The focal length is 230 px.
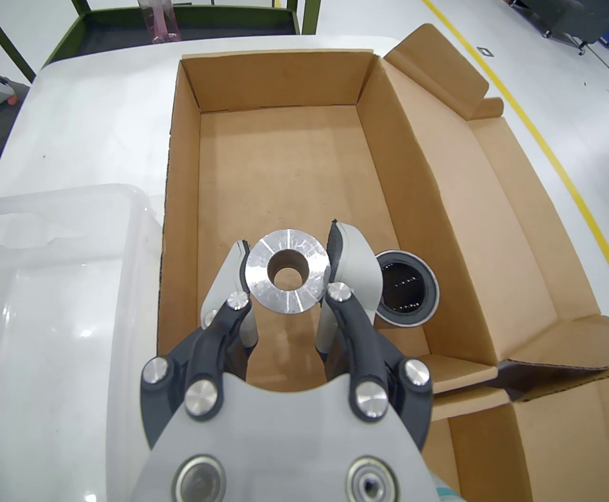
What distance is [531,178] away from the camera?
0.983 feet

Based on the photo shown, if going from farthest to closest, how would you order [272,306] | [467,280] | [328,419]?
[467,280] → [272,306] → [328,419]

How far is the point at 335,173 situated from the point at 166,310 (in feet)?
0.696

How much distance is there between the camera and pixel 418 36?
23.0 cm

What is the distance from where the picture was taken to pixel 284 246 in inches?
4.44

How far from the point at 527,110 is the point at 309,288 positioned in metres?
2.172

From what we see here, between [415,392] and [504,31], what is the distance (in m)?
3.251

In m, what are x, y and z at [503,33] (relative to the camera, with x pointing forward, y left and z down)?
(1.788, -1.897, -1.902)

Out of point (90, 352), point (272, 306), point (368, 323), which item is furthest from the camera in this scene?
point (90, 352)

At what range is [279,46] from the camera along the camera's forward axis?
13.45 inches

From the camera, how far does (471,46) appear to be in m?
1.579

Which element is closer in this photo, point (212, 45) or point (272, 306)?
point (272, 306)

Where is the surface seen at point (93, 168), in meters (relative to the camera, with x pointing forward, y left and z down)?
(0.254, 0.237, -0.085)

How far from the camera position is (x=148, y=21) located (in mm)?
516

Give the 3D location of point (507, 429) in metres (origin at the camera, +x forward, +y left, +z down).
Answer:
(0.130, -0.138, 0.122)

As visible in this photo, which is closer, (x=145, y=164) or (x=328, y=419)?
(x=328, y=419)

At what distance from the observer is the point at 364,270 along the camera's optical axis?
10.0 cm

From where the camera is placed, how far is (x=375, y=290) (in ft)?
0.319

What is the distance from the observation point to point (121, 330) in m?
0.109

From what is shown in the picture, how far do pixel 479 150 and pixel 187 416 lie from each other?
0.429m

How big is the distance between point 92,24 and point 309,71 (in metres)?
0.918

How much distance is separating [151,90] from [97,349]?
322 mm

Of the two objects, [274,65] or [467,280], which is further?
[274,65]
